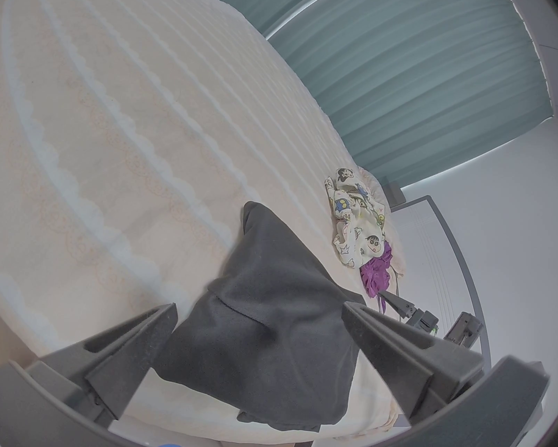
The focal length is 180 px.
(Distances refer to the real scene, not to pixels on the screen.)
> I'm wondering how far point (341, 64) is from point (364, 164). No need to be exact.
~90 cm.
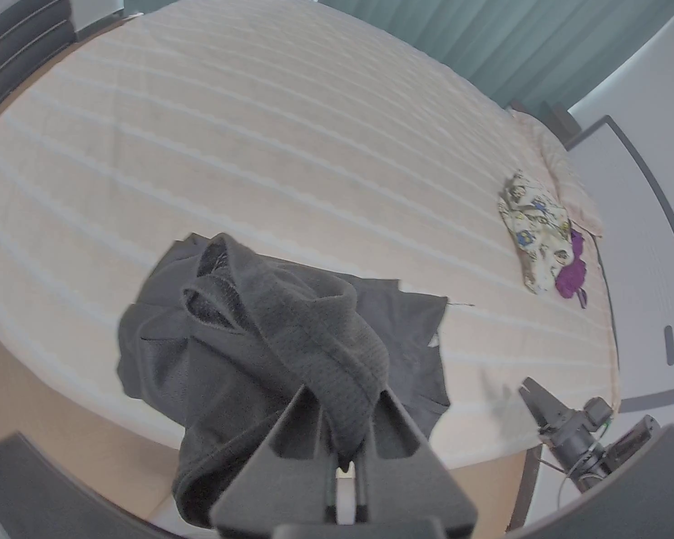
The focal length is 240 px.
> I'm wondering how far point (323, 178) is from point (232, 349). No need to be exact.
~26 cm.
